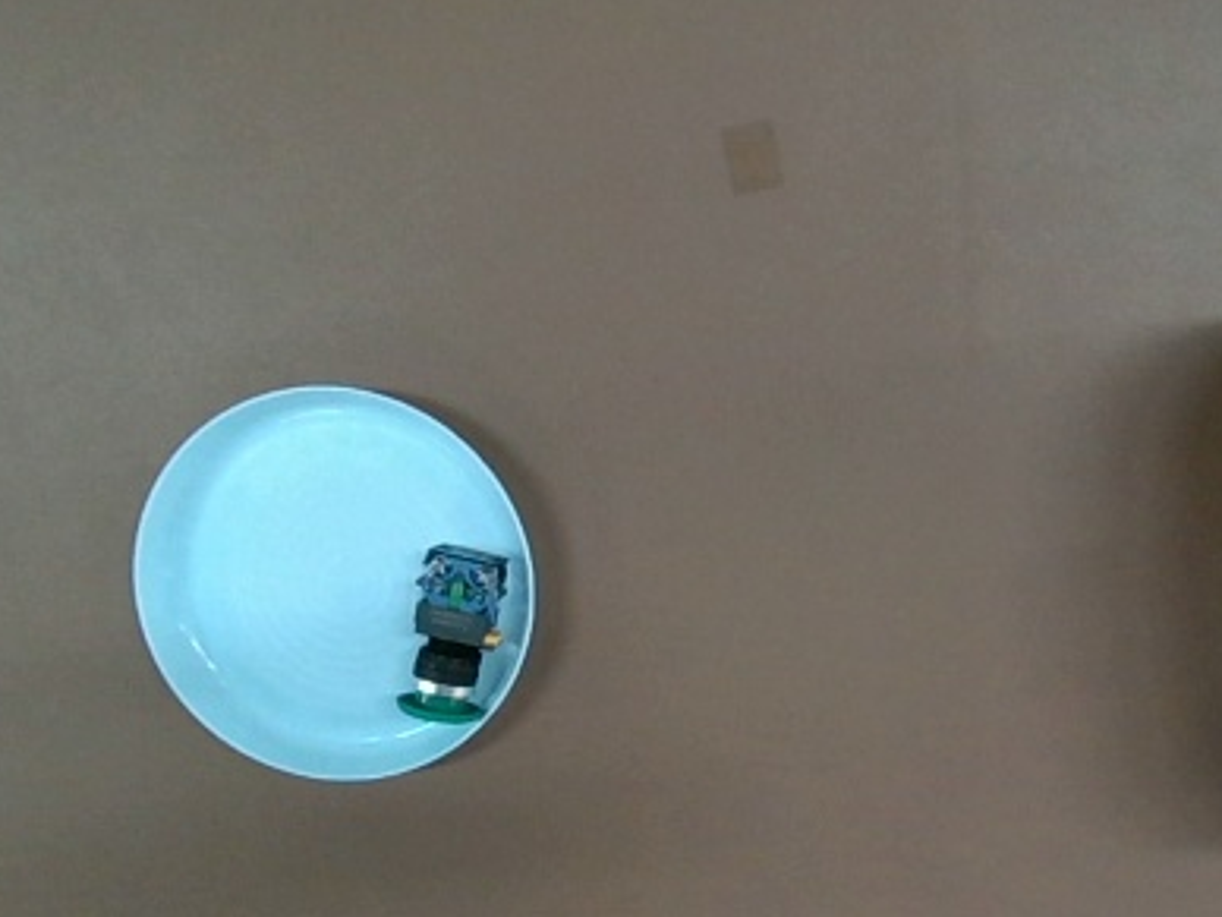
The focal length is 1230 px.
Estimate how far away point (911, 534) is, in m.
0.575
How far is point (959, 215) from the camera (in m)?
0.550
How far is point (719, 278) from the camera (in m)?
0.554
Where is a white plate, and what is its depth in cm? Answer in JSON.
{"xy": [291, 521], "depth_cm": 57.0}
